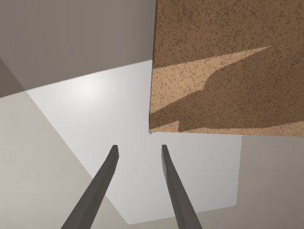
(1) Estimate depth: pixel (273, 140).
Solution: 23.6 centimeters
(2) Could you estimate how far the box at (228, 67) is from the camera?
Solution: 13.7 centimeters
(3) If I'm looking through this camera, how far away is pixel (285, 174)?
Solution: 28.3 centimeters
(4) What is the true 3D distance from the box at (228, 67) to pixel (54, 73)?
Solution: 21.3 centimeters
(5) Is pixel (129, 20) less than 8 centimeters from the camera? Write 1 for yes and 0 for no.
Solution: 0
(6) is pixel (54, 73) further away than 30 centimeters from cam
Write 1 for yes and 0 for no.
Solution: 0
